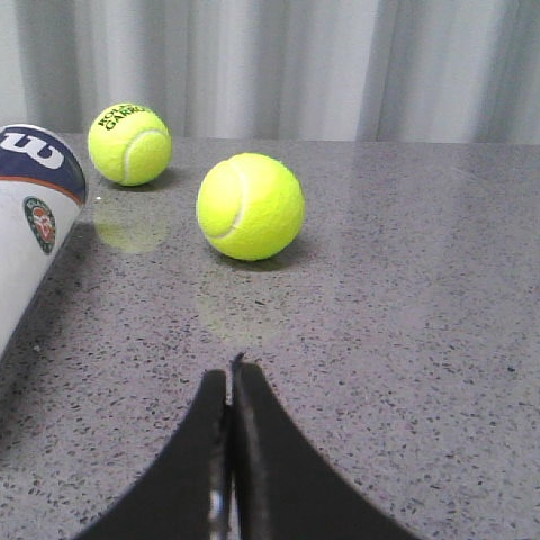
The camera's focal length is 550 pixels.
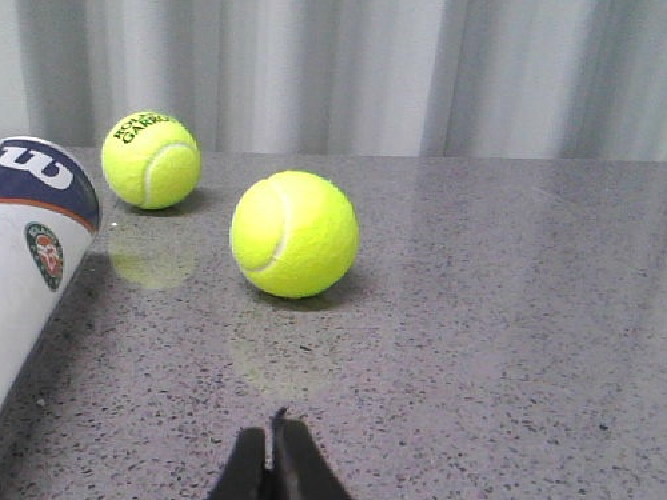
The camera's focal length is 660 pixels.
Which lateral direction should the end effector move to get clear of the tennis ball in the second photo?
right
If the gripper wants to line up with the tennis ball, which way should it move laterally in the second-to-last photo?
left
